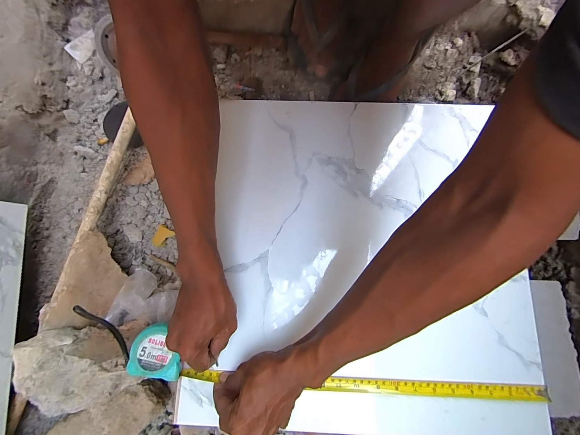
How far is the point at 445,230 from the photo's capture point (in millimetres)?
170

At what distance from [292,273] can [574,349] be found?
45.6 cm

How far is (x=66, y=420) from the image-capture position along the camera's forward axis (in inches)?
14.67

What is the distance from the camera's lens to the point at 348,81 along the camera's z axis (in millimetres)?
464

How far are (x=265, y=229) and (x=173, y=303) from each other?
19.9cm

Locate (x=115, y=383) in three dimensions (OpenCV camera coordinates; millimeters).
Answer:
(-237, 226, 341)

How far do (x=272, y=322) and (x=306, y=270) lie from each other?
0.293 feet

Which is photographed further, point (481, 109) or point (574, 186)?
point (481, 109)

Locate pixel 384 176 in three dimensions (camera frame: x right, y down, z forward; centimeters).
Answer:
(15.4, -6.7, 40.7)

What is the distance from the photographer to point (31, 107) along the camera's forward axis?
16.47 inches

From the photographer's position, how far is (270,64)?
539mm

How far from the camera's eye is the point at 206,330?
10.90 inches

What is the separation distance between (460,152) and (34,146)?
0.71 meters

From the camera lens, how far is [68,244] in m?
0.46

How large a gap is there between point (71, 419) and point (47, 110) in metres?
0.51

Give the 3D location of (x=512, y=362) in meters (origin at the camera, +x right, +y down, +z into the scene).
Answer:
(0.308, 0.200, 0.346)

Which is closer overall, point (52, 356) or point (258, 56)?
point (52, 356)

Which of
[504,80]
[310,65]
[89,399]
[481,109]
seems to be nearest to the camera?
[89,399]

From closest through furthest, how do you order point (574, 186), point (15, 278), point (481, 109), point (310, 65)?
point (574, 186) → point (15, 278) → point (481, 109) → point (310, 65)

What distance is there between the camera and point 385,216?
39.0cm

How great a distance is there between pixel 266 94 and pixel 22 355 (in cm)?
59.2

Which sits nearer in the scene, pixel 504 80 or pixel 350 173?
pixel 350 173

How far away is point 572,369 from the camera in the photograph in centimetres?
38.4
